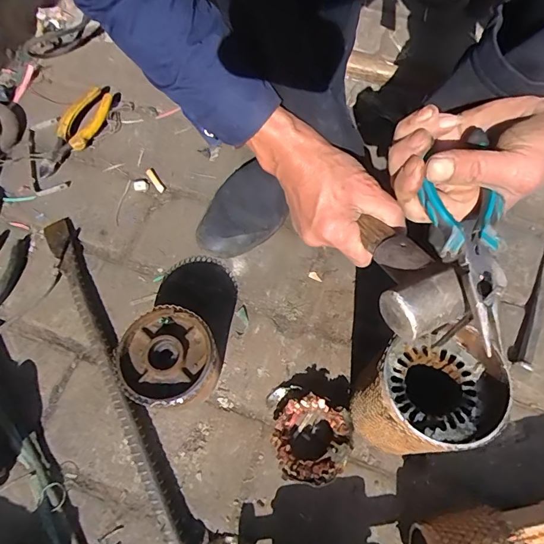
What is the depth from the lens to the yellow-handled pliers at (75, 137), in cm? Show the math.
Edge pixels: (109, 87), (38, 174)
Physical size parallel to the image plane ≈ 16.8 cm
Size in the image = √((109 − 38)² + (174 − 87)²) = 112 px
Focal length ≈ 420 px
Depth = focal length × physical size / size in the image = 420 × 16.8 / 112 = 63.0 cm
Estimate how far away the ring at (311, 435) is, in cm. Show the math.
Edge pixels: (311, 392), (311, 485)
Physical size parallel to the image plane ≈ 10.2 cm
Size in the image = 485 − 392 = 93 px
Depth = focal length × physical size / size in the image = 420 × 10.2 / 93 = 46.1 cm
